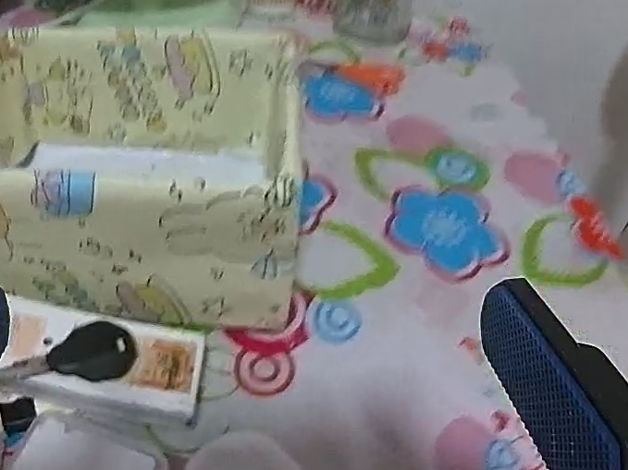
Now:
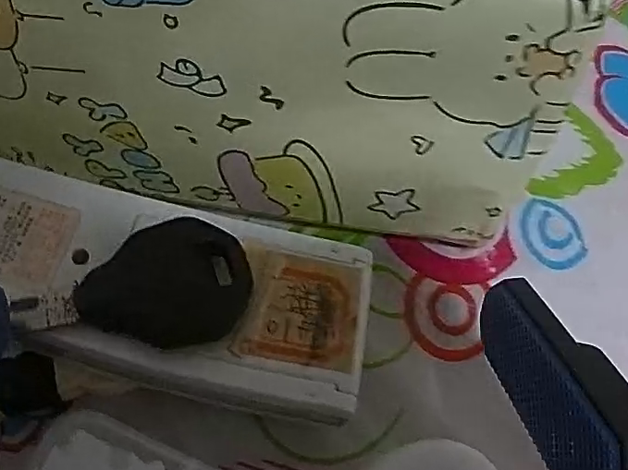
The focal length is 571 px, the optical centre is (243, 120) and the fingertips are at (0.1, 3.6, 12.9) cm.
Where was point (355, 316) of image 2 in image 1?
[192, 367]
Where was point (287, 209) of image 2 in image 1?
[159, 315]
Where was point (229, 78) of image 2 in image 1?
[113, 247]
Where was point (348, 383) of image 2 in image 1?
[187, 399]
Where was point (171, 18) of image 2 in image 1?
[82, 222]
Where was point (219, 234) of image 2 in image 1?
[119, 328]
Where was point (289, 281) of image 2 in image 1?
[156, 350]
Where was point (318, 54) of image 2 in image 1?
[152, 235]
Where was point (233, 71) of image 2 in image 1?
[114, 244]
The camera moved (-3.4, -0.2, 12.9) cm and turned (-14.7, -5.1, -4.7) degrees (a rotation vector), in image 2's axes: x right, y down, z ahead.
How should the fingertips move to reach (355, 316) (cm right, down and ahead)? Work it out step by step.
Same point in image 1: (192, 367)
Lens distortion: too large to triangulate
Depth ~ 13.0 cm
Right of the camera ~ 2.7 cm
Down from the camera ~ 4.7 cm
Offset = (right, down, depth) - fingertips = (2.7, 4.7, 13.0) - (0.1, 3.6, 12.9) = (2.6, 1.1, 0.1) cm
If I closed now, would that point be between the fingertips? maybe
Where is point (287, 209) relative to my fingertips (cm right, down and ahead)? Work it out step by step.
Same point in image 1: (159, 315)
Lens distortion: too large to triangulate
Depth ~ 16.0 cm
Right of the camera = (x - centre x) * depth / focal length = (287 - 243) * 16.0 / 571 = 1.2 cm
Down from the camera = (y - centre y) * depth / focal length = (209 - 120) * 16.0 / 571 = 2.5 cm
Offset = (right, down, depth) - fingertips = (1.2, 2.5, 16.0) - (0.1, 3.6, 12.9) = (1.1, -1.1, 3.1) cm
If I closed now, would that point be between the fingertips? no
